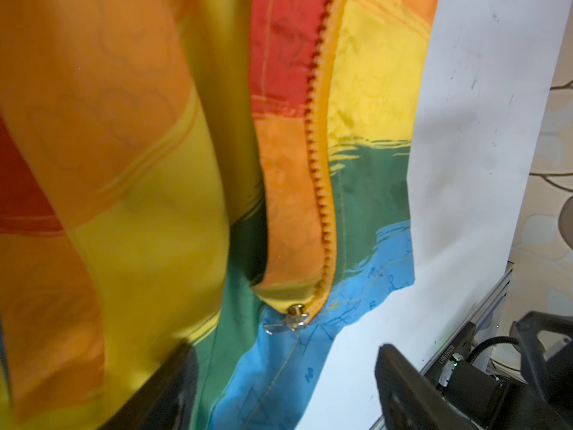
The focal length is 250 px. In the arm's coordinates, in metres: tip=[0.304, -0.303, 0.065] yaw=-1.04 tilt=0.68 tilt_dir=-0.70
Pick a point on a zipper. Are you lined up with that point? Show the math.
Zipper: at (317, 158)
Going straight down, the gripper lands at: (242, 314)
Offset right in the image ≈ 0.022 m
Offset up in the image ≈ 0.068 m
Image right, in the arm's axes = (cos(yaw), sin(yaw)) = (cos(-1.04), sin(-1.04)) = (0.506, -0.862)
Image up, in the arm's axes = (-sin(yaw), cos(yaw)) = (0.862, 0.506)
Move = offset right * image right + offset up * image up = 0.022 * (0.506, -0.862) + 0.068 * (0.862, 0.506) = (0.070, 0.015) m
Goal = tip + move = (0.304, -0.303) + (0.070, 0.015) = (0.374, -0.288) m
Distance to move = sqrt(0.070^2 + 0.015^2) = 0.072 m
Lined up (within 0.02 m)? 0.072 >= 0.02, so no
